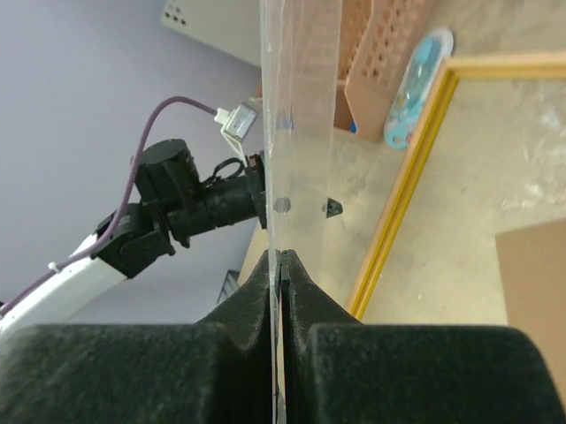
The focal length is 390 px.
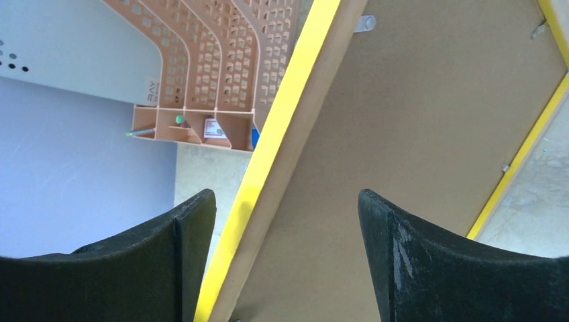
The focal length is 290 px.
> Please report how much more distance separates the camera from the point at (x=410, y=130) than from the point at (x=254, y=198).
Approximately 6.3 cm
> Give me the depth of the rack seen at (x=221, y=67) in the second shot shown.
Approximately 47.9 cm
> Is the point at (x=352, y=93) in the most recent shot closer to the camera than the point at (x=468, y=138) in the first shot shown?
Yes
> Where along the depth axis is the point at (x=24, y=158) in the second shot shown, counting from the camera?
Approximately 47.3 cm
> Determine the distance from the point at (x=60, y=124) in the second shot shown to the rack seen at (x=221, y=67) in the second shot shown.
Approximately 31.0 cm
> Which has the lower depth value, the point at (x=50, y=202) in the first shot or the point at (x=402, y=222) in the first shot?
The point at (x=402, y=222) in the first shot
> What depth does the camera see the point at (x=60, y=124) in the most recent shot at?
Approximately 51.2 cm
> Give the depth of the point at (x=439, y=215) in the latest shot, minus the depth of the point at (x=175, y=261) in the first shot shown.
-61.5 cm
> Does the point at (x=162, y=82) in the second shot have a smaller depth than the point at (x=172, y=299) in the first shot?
Yes
